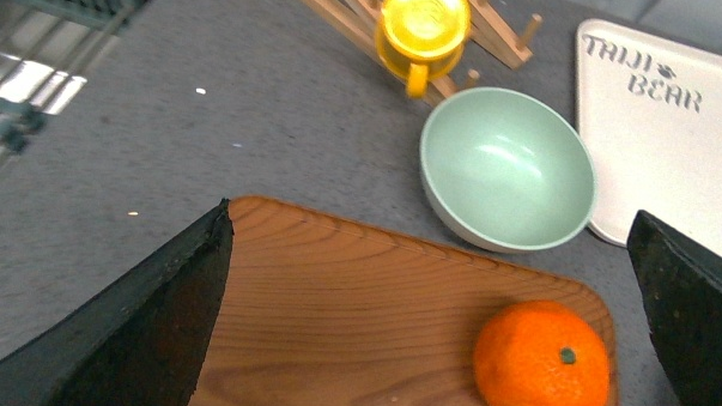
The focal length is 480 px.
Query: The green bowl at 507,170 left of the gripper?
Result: no
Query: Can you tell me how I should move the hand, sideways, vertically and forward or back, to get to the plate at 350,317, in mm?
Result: left by 32; down by 196; forward by 137
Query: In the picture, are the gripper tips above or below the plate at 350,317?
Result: above
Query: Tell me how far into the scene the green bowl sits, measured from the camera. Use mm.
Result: 407
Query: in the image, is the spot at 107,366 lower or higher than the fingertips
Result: lower
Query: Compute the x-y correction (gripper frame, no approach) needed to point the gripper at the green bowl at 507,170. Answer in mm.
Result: right by 96; down by 160
